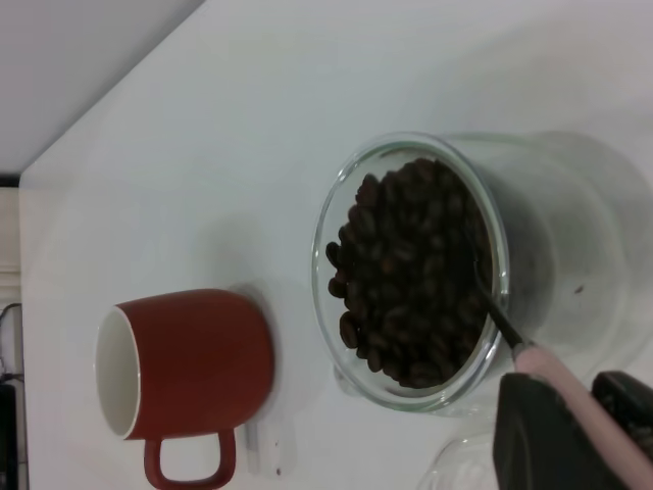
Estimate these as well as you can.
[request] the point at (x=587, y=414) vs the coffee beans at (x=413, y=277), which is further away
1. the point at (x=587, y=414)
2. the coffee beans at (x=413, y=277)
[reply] 2. the coffee beans at (x=413, y=277)
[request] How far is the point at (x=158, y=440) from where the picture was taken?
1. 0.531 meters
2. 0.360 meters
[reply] 2. 0.360 meters
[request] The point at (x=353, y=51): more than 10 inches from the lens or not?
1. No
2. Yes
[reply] 2. Yes
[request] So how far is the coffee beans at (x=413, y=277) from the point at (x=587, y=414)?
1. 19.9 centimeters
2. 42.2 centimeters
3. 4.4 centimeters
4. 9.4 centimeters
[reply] 4. 9.4 centimeters
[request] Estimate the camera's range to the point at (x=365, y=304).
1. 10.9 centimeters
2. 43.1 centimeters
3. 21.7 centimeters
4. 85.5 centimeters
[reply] 3. 21.7 centimeters
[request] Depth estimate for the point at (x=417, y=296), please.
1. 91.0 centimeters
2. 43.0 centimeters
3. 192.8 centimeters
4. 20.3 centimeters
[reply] 4. 20.3 centimeters
